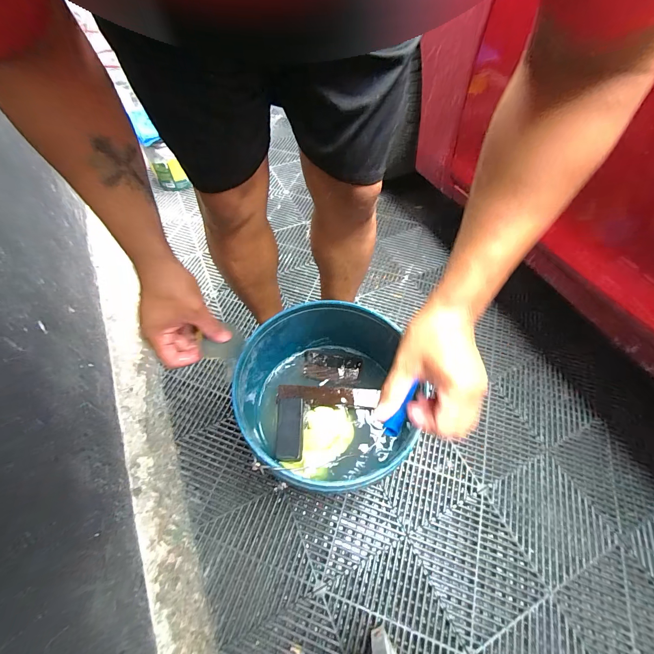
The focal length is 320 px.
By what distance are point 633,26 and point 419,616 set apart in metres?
0.835

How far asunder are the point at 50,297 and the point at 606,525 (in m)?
1.312

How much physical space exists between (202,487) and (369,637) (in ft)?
1.430

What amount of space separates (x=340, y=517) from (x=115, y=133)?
0.752 m

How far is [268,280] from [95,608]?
1.999ft

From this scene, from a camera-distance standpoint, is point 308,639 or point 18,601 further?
point 308,639

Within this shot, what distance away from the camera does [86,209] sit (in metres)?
1.163

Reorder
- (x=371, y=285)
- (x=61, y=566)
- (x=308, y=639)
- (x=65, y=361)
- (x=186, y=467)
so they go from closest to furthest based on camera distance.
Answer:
(x=61, y=566) < (x=308, y=639) < (x=65, y=361) < (x=186, y=467) < (x=371, y=285)

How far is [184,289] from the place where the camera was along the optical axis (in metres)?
0.383

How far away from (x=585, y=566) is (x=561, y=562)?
4.8 cm

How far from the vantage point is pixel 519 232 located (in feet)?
0.938

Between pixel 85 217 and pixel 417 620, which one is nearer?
pixel 417 620

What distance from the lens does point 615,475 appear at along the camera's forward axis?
2.403ft

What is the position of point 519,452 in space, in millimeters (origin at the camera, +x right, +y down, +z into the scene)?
(462, 302, 760)

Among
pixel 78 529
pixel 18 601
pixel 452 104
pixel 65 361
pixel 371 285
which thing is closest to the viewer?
pixel 18 601

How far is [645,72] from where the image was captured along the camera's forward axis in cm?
21.7

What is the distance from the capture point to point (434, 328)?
311mm

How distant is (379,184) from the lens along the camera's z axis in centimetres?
50.2

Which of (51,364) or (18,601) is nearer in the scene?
(18,601)

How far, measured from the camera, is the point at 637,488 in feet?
2.357

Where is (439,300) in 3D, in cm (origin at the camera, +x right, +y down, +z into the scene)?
(11.2, -2.7, 31.6)

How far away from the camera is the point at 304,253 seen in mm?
1096

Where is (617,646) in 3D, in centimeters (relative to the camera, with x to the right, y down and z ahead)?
(53.6, 59.0, 58.5)
